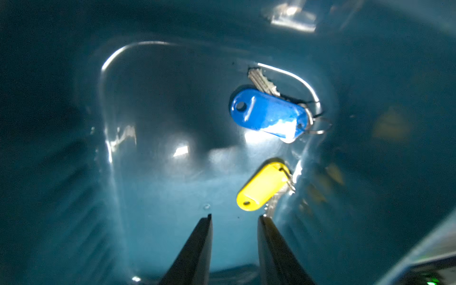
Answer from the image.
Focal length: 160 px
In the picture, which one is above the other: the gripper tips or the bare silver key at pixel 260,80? In the picture, the bare silver key at pixel 260,80 is above the gripper tips.
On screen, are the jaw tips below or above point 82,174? In the image, the jaw tips are below point 82,174.
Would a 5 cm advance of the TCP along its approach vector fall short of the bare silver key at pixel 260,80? No.
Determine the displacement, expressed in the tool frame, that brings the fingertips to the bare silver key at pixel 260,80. Measured from the fingertips in the tool frame, the bare silver key at pixel 260,80 lies 16 mm right, 75 mm up and 27 mm forward.
